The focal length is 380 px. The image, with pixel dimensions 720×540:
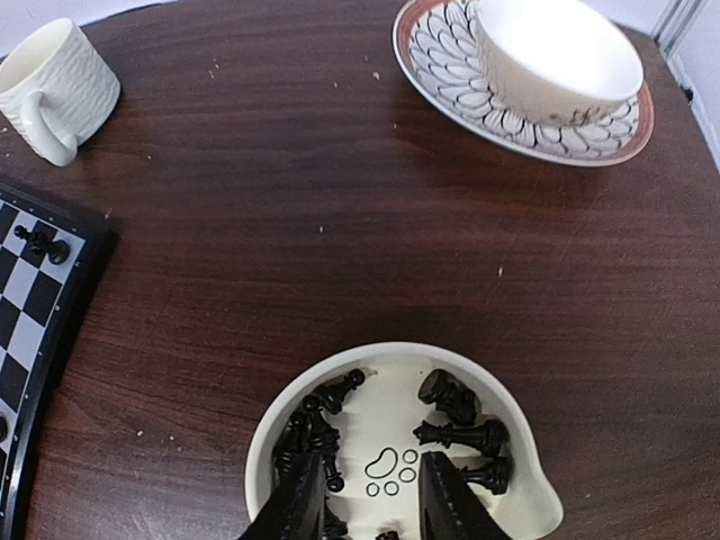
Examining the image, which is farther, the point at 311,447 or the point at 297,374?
the point at 297,374

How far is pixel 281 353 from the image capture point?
0.197m

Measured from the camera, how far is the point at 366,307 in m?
0.205

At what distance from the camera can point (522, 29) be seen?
20.4cm

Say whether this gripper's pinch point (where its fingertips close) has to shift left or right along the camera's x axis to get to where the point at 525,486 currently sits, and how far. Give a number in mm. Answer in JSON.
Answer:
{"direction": "right", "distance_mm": 68}

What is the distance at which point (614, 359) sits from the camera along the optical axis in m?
0.191

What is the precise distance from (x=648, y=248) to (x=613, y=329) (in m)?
0.072

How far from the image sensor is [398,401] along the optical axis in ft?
0.583

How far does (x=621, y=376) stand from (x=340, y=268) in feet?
0.597

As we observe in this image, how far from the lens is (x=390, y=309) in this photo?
205mm

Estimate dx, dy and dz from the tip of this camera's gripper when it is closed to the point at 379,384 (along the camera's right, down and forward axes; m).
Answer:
(0.005, 0.003, 0.089)

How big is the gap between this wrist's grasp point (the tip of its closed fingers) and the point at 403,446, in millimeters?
86

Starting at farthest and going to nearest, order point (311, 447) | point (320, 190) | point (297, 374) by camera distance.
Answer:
1. point (320, 190)
2. point (297, 374)
3. point (311, 447)

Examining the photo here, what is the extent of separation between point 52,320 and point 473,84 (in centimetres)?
33.1

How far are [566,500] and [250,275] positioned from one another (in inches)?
8.74

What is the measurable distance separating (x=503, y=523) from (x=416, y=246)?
0.155 meters

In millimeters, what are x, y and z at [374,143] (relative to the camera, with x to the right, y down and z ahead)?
(6, -81, 244)

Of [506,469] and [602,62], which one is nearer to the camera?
[506,469]

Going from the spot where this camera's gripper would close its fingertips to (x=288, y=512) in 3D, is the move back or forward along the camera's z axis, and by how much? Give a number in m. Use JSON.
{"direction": "back", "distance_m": 0.028}

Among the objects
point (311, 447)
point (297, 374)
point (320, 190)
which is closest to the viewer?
point (311, 447)

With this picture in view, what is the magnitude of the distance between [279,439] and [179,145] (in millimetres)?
212

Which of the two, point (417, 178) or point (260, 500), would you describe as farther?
point (417, 178)

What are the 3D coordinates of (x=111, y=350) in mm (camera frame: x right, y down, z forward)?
(-156, 52, 196)

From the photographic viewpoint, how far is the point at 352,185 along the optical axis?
0.232 m

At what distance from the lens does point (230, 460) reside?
0.176 meters

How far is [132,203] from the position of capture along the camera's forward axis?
0.231 metres

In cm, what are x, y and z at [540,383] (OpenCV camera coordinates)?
(9.6, 6.4, 18.9)
